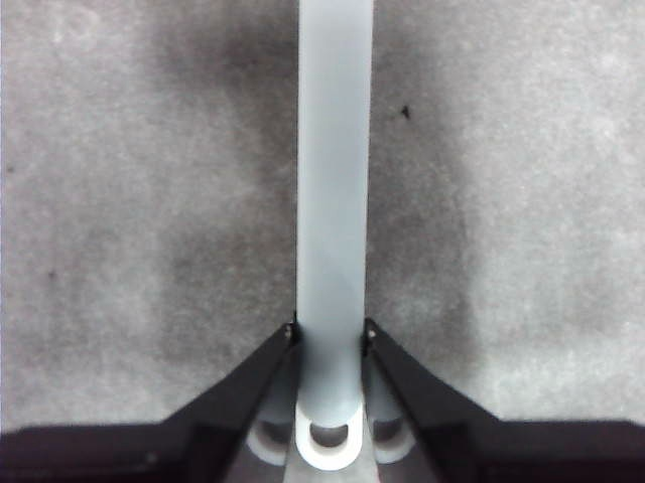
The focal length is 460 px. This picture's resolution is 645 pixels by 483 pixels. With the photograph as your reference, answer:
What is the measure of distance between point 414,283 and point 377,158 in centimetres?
4.1

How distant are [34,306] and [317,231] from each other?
0.087 meters

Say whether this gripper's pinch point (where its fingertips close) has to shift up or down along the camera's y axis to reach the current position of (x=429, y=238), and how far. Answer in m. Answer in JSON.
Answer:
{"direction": "up", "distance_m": 0.028}

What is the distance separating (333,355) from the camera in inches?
4.63

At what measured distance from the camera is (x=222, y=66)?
0.143 metres

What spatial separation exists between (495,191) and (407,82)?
45 millimetres

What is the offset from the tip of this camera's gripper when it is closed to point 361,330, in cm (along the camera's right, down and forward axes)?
(0.8, -0.4, -1.3)

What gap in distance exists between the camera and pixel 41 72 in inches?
5.47

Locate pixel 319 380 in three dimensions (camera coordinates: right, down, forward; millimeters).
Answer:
(-3, 36, 119)

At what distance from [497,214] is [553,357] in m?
0.048

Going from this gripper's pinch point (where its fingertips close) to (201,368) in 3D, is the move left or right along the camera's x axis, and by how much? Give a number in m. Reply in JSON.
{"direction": "left", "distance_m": 0.038}

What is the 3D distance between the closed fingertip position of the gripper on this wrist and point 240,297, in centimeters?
2.9

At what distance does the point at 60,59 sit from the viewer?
0.140 meters

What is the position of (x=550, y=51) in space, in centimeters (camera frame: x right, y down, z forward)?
(7.3, -6.3, 15.3)

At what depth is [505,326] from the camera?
14.4 cm

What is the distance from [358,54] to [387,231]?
55 millimetres

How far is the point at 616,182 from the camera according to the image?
150 millimetres

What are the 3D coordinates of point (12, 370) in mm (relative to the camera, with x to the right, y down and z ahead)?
(-91, 37, 131)

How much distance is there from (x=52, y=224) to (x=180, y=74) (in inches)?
2.32

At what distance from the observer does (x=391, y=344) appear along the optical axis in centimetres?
11.2

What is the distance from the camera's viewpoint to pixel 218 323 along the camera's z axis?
0.137m

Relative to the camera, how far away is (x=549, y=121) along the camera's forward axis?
0.494ft
